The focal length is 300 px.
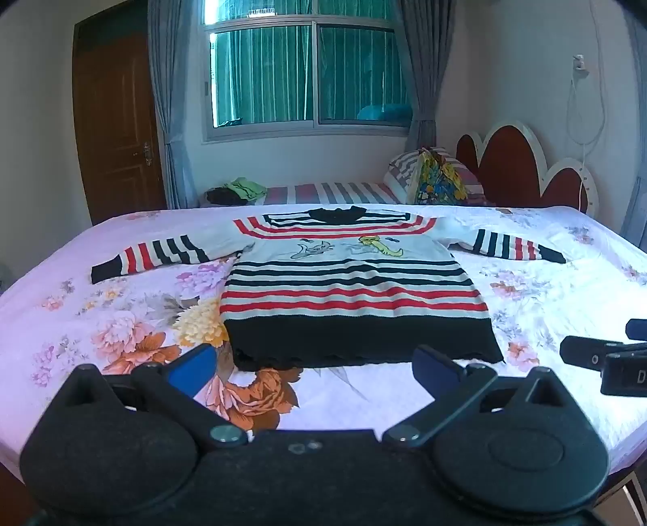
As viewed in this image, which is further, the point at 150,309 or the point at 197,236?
the point at 197,236

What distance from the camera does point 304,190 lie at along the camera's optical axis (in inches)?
76.94

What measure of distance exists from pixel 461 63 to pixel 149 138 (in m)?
2.386

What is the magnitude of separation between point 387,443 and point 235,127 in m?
2.238

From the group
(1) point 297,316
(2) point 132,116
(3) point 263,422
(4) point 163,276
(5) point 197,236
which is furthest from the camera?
(2) point 132,116

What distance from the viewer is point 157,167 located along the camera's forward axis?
1842 millimetres

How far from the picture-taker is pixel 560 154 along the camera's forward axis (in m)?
1.049

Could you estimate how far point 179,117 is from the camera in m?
1.695

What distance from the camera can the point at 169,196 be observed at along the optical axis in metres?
1.896

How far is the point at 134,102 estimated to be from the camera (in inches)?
61.80

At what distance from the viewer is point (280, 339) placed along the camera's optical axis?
1.188 feet

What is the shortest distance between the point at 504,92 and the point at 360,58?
1.051 metres

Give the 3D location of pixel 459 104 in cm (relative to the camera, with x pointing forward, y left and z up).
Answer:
(183.4, -107.3, 130.7)

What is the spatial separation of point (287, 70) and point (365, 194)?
1094 mm

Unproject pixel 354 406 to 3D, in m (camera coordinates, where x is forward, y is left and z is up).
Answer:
(0.284, -0.035, -0.133)

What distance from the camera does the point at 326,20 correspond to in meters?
1.572

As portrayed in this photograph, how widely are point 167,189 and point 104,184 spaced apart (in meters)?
0.621

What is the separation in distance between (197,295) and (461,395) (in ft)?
1.463

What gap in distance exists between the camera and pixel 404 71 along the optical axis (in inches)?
67.72

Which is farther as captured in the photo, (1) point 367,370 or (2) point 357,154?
(2) point 357,154

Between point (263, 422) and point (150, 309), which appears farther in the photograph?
point (150, 309)

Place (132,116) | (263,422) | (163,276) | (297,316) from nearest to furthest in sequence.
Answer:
(263,422), (297,316), (163,276), (132,116)

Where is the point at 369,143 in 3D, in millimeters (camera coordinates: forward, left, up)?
(2016, -365, 960)
